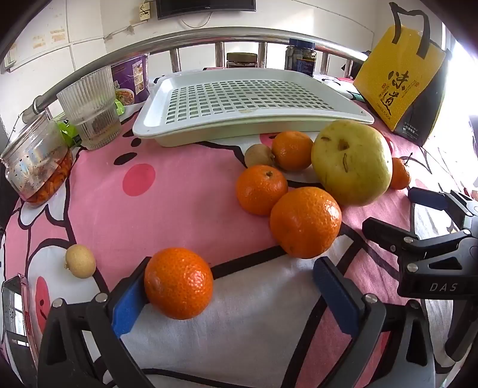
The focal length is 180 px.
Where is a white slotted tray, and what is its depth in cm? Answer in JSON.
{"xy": [193, 106], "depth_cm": 22.7}
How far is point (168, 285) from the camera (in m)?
0.07
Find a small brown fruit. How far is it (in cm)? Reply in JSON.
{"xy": [257, 154], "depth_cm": 14.7}
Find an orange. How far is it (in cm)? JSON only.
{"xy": [178, 278], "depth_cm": 7.7}
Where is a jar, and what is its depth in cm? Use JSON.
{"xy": [301, 55], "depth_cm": 29.1}
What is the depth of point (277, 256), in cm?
11.5
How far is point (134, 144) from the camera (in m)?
0.20
